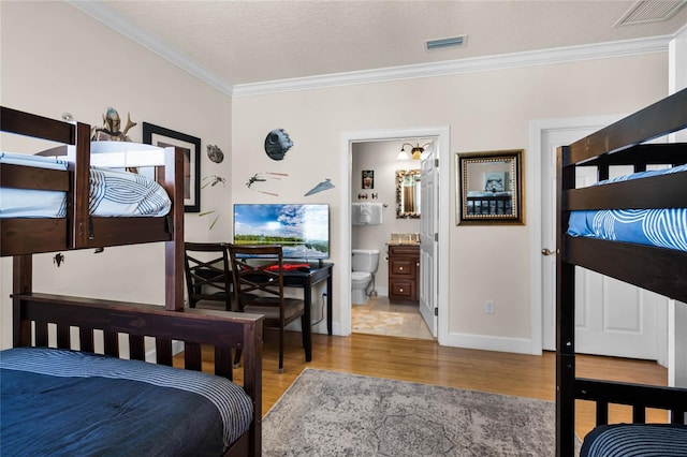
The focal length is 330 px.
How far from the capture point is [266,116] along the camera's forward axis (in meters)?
3.47

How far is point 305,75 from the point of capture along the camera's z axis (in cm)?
323

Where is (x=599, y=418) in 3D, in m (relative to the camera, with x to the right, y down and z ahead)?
(0.93, 0.70, 1.21)

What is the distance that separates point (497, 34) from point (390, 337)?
8.95 feet

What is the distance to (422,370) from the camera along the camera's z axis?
2.52 meters

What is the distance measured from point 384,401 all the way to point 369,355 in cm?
74

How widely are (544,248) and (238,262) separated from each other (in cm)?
257

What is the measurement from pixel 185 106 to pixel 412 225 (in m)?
3.29

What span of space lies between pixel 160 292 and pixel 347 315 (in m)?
1.68

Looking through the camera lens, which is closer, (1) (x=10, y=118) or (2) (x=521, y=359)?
(1) (x=10, y=118)

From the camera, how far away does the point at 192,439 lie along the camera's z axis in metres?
0.91

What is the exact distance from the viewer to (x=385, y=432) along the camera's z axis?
176 cm

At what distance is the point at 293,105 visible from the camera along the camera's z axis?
3389 millimetres

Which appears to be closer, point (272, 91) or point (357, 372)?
point (357, 372)

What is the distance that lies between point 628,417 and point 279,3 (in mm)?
3253

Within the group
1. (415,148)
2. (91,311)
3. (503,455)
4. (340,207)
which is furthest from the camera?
(415,148)

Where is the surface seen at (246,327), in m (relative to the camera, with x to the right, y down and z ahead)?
(-0.35, 0.35, 1.18)

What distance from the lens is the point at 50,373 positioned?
45.7 inches

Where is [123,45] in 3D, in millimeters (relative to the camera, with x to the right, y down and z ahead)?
(-1563, -1303, 2361)

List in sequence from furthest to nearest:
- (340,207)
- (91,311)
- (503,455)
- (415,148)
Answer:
(415,148) > (340,207) > (503,455) > (91,311)

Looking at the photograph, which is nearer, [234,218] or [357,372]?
[357,372]

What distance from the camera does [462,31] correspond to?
2.45m

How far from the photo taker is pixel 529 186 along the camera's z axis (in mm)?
2820
